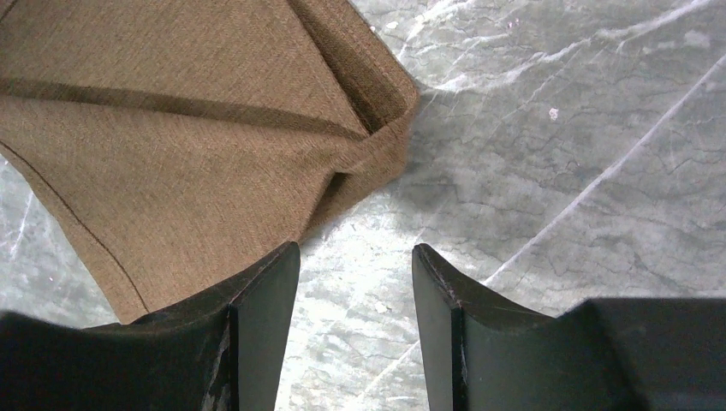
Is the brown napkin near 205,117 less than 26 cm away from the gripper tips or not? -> yep
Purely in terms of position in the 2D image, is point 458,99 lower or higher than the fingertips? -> higher
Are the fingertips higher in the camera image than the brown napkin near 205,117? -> nope
